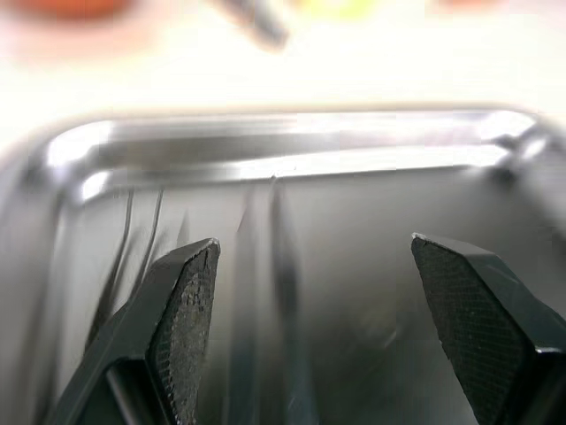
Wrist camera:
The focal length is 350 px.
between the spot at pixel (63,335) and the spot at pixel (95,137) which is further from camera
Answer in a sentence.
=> Depth comparison of the spot at pixel (63,335) and the spot at pixel (95,137): the farther is the spot at pixel (95,137).
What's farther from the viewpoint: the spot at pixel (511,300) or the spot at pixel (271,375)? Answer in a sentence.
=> Comparing how far the spot at pixel (511,300) and the spot at pixel (271,375) are from the camera, the farther is the spot at pixel (271,375).
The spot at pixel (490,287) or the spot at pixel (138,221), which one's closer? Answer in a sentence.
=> Looking at the spot at pixel (138,221) and the spot at pixel (490,287), the camera sits closer to the spot at pixel (490,287).
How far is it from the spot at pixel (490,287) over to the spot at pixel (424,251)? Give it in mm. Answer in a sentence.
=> A straight line from the spot at pixel (490,287) to the spot at pixel (424,251) would be 30 mm long.
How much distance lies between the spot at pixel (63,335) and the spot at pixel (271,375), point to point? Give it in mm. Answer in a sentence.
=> The direct distance between the spot at pixel (63,335) and the spot at pixel (271,375) works out to 79 mm.
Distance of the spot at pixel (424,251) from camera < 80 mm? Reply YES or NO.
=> NO
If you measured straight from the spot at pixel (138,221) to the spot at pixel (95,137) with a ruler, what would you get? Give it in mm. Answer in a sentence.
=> The direct distance between the spot at pixel (138,221) and the spot at pixel (95,137) works out to 51 mm.
